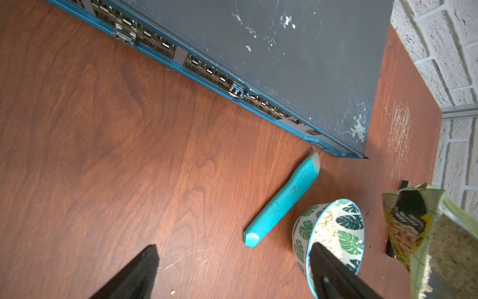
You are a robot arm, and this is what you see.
To line the gripper up with the leaf-printed bowl located at [344, 209], it needs to move fifteen centimetres to the right.
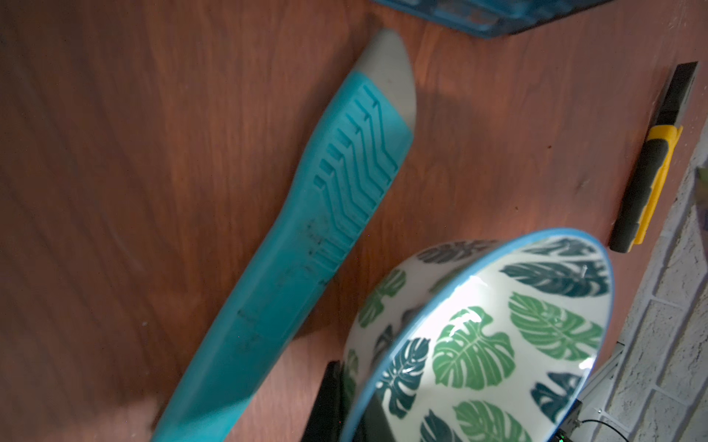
To line the gripper up with the leaf-printed bowl located at [475, 339], it needs to move seven centimetres to the right.
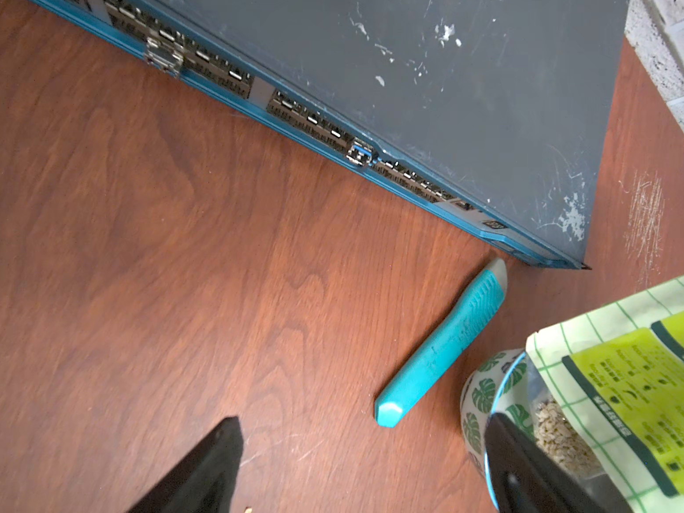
To line the gripper up with the teal utility knife located at [483, 297], it needs to move nine centimetres to the right.
